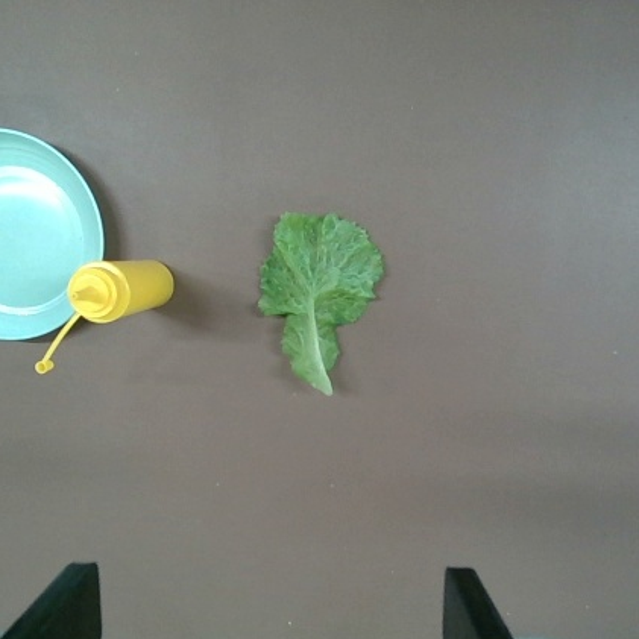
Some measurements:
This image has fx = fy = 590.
Which of the leaf or the yellow bottle at pixel (108, 292) would a right-to-left scan of the image pass over first?
1. the yellow bottle 2. the leaf
Answer: 2
To retreat from the yellow bottle at pixel (108, 292), should a gripper at the image's centre head left or right in the picture?
1. right 2. left
Answer: 1
